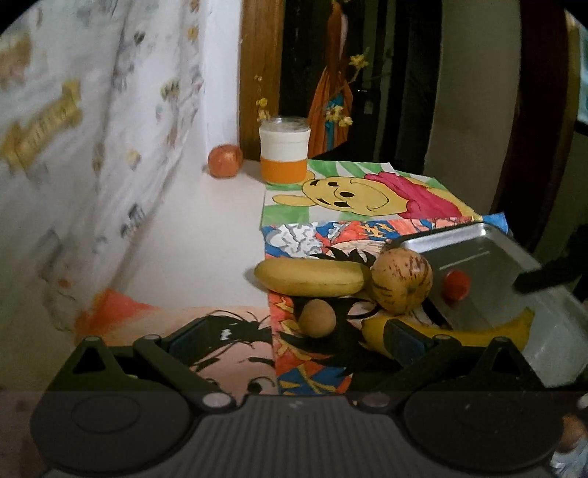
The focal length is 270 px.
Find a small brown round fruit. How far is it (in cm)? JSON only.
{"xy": [317, 317], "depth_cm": 18.9}
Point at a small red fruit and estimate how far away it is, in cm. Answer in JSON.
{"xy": [456, 285], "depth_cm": 22.3}
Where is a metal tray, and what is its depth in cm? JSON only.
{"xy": [489, 250], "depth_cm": 30.0}
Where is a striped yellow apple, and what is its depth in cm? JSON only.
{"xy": [401, 280], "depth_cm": 19.9}
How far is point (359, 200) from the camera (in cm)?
41.9
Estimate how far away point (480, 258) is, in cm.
28.6
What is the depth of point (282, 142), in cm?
39.9
